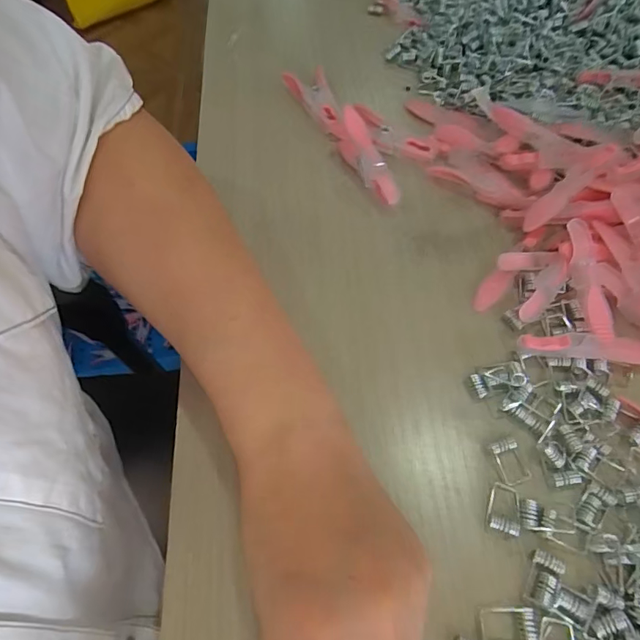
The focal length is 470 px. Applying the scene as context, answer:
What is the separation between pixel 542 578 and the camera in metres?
0.210

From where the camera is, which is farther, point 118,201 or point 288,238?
point 288,238

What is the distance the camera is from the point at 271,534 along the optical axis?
0.587 feet

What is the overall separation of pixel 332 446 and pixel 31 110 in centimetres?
20.5

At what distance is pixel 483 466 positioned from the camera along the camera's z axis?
24.0 centimetres

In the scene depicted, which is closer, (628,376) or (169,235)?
(169,235)

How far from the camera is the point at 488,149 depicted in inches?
13.27

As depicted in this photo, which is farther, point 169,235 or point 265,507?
point 169,235

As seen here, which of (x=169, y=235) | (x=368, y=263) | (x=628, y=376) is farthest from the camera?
(x=368, y=263)

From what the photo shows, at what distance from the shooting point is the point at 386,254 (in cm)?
31.3

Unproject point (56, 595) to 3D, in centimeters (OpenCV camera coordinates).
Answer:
(-10.3, 10.7, 18.4)

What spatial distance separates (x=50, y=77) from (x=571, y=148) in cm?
31.5

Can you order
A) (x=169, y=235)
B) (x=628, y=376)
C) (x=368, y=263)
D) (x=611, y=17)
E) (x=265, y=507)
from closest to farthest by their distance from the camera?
(x=265, y=507), (x=169, y=235), (x=628, y=376), (x=368, y=263), (x=611, y=17)

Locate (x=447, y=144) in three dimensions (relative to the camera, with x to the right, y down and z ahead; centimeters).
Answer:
(9.4, -13.0, 35.0)

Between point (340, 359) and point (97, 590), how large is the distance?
0.164m

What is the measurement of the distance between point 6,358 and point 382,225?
230mm

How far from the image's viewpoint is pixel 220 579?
0.218 meters

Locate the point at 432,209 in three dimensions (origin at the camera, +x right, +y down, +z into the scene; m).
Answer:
(0.077, -0.076, 0.326)

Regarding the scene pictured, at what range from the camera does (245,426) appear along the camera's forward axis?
0.205m

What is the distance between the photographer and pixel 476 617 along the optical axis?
0.683 feet

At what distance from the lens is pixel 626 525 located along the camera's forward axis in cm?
22.3

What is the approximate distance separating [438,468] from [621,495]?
0.282 ft

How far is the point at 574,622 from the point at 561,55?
0.406 m
